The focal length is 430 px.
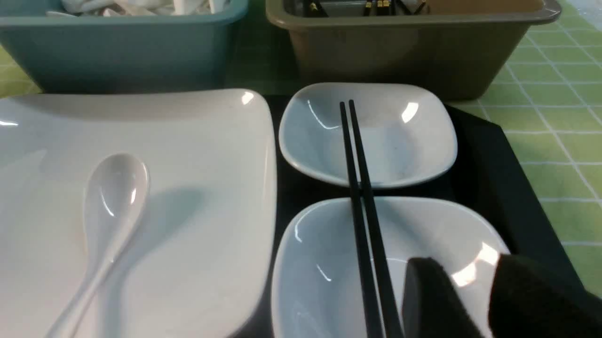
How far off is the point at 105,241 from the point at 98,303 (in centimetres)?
4.7

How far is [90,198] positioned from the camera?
1.012 feet

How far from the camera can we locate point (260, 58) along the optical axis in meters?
0.465

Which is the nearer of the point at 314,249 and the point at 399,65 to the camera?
the point at 314,249

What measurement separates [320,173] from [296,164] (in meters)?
0.023

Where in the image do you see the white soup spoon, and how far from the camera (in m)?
(113,196), 0.311 m

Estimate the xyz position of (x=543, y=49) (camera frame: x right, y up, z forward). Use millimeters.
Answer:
(263, 143, 482)

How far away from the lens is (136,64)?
1.195 feet

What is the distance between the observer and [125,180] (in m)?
0.321

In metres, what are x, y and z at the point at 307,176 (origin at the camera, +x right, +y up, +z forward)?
(-0.002, 0.000, 0.325)

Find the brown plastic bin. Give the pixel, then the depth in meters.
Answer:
[404,52], 0.346 meters

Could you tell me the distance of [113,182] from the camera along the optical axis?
32.1 centimetres

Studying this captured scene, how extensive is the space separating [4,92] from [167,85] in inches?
6.66

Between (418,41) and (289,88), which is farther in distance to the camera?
(289,88)

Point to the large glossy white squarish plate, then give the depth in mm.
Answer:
(188, 188), 317 mm

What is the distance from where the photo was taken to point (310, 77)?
37.0 cm

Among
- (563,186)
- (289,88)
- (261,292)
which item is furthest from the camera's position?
(289,88)

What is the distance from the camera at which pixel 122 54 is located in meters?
0.353

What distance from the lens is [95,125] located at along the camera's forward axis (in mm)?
368

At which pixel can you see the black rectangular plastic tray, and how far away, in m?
(485,154), 0.300 m

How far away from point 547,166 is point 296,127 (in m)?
0.204
